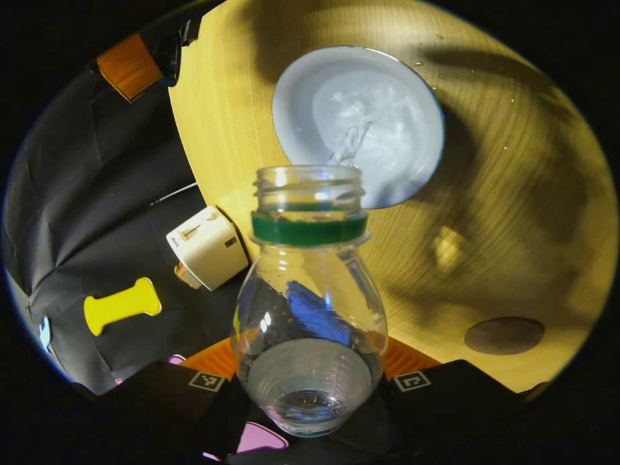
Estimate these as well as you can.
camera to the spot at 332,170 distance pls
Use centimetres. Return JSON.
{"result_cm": 7}
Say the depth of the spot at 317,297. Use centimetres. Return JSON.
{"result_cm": 7}
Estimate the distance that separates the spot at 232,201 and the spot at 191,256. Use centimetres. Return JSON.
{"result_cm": 16}
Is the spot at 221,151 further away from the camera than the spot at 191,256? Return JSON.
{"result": false}
